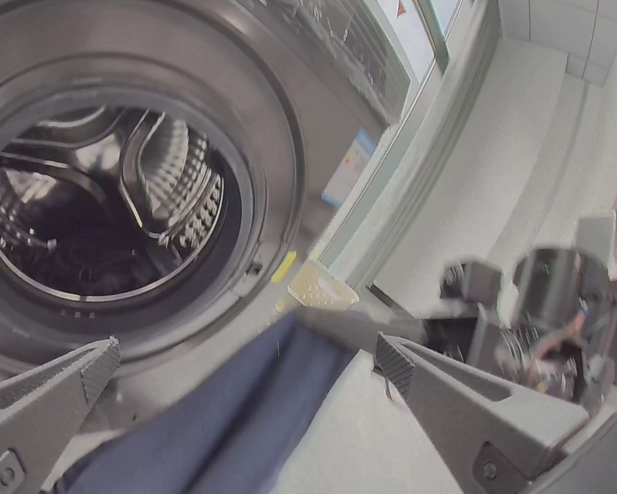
<question>What's the depth to the spot at pixel (11, 286)? Reply in plain English.</question>
<answer>Estimated at 7.6 inches.</answer>
<question>Work out how far the spot at pixel (385, 39) is from the spot at pixel (483, 228). Reply in plain English.</question>
<answer>My estimate is 90.6 inches.</answer>
<question>How long would a straight line from the spot at pixel (104, 100) to the spot at pixel (11, 286) be? Reply in plain English.</question>
<answer>That's roughly 9.8 inches.</answer>
